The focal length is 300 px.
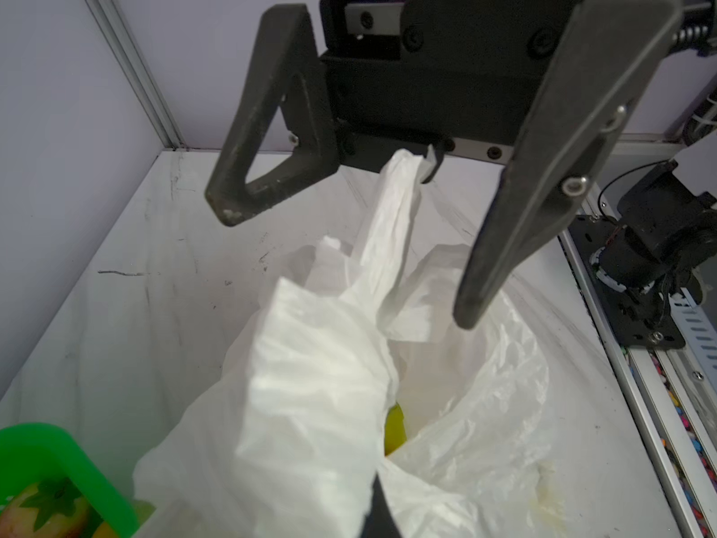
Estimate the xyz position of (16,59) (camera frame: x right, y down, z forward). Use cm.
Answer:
(-42.2, -24.1, 34.8)

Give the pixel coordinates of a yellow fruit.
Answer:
(394,427)

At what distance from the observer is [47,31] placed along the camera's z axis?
15.07 inches

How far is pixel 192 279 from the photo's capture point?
42.3 centimetres

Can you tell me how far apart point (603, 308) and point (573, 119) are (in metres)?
0.436

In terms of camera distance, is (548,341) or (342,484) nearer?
(342,484)

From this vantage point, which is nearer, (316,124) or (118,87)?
(316,124)

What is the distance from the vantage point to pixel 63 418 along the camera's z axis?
1.054ft

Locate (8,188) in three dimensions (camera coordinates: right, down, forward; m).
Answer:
(-0.428, -0.091, 0.347)

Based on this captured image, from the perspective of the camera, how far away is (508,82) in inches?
4.10

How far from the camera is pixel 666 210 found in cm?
32.4

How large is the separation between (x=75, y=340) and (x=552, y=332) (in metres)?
0.601

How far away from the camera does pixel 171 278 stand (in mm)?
424

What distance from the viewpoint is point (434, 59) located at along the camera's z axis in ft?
0.348

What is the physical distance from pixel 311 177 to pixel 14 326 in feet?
1.572

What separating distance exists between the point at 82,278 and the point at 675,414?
75.6cm

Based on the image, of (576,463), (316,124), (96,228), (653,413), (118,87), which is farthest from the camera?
(118,87)

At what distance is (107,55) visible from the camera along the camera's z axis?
47.7 centimetres
